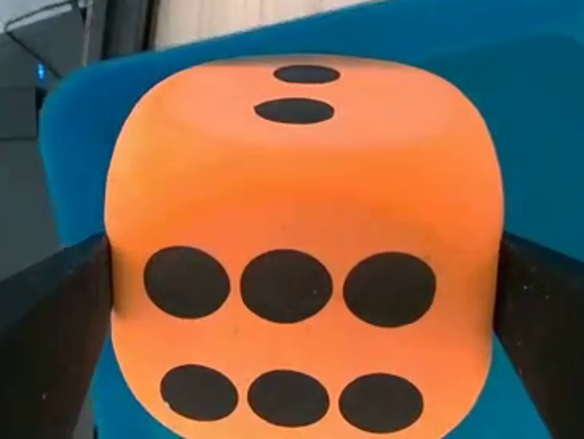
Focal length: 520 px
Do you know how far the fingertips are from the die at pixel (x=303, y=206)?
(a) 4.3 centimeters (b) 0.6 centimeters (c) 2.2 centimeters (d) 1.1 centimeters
c

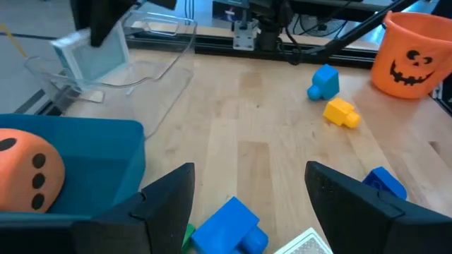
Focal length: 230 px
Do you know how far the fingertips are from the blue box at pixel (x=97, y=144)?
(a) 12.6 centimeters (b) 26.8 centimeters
b

